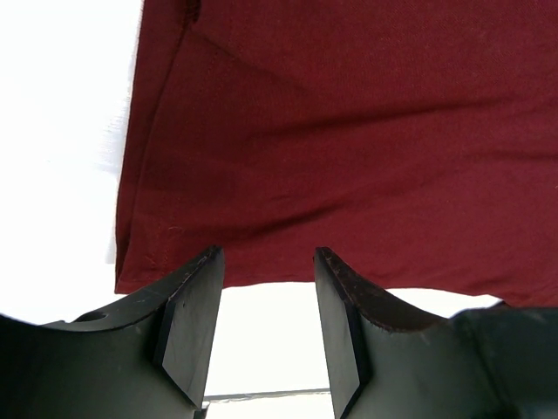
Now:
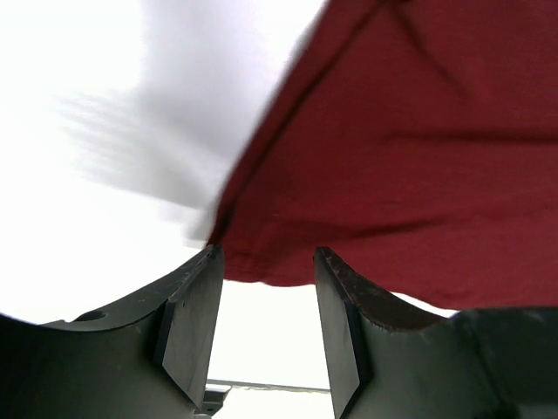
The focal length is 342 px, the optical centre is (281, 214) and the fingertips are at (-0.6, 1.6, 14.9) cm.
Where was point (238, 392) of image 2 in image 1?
[217, 406]
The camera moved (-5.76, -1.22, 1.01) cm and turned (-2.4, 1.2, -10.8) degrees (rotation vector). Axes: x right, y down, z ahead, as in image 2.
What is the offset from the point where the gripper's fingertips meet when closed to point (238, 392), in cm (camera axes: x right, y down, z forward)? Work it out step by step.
In image 1: (217, 406)
Lens distortion: small
Corrected for the turn = (217, 406) rotated by (2.4, -1.2, 10.8) degrees = (178, 373)
Disparity in x = 178 − 238 = -60 px
Pixels from centre = 178 − 281 = -103 px
Depth = (focal length × move right − pixels from centre × move ahead) ÷ disparity = (342 × (-5.76) − (-103) × 1.01) ÷ (-60) = (-1969.92 − (-104.03)) ÷ (-60) = -1865.89 ÷ (-60) = 31.1 cm
Right of the camera ≈ -4.0 cm
Down from the camera ≈ 16.3 cm
From the fingertips = (right, down, depth) − fingertips = (-4.0, 16.3, 31.1) − (-0.6, 1.6, 14.9) = (-3.4, 14.7, 16.2) cm
Is that point where the fingertips would close? no
